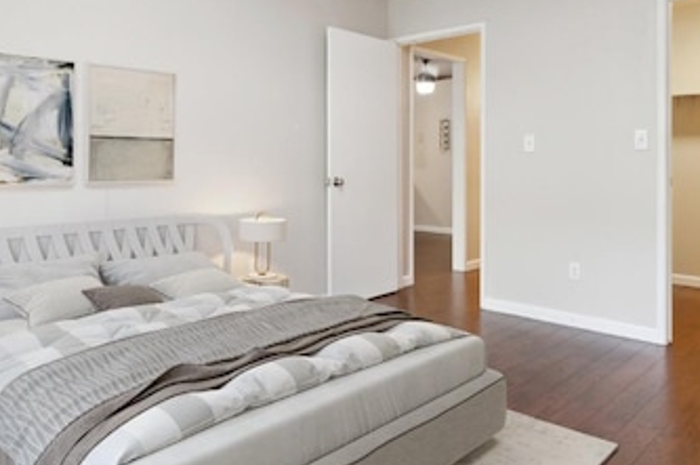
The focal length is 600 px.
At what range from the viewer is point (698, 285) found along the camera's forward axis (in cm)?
576

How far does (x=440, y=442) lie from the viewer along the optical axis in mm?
2305

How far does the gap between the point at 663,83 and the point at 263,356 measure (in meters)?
3.21

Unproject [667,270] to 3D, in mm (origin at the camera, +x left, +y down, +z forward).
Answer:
(-2109, 230, 3973)

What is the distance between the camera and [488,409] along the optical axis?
256 cm

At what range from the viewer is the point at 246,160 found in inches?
172

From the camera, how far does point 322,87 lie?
15.9ft

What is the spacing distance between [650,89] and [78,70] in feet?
11.9

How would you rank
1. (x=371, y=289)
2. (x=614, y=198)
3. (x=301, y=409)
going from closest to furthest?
(x=301, y=409), (x=614, y=198), (x=371, y=289)

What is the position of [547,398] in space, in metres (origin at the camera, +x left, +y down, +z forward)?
(-1.02, 0.83, 3.20)

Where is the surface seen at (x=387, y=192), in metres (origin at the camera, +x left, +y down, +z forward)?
(-0.34, -0.38, 5.31)

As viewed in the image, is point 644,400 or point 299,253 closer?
point 644,400

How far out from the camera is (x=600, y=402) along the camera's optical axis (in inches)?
124

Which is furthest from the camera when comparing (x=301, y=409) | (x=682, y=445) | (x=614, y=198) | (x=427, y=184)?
(x=427, y=184)

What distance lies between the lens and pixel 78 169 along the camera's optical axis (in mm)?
3489

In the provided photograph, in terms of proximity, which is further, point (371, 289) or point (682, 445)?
point (371, 289)

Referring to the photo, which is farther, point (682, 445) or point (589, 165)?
point (589, 165)

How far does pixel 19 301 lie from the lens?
2.72 meters

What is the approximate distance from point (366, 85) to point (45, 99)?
2566 mm

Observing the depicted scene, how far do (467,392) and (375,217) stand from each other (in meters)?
2.85

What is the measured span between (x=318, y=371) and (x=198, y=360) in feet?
1.34

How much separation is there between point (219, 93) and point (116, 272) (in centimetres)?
153

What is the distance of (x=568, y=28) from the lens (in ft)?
13.8
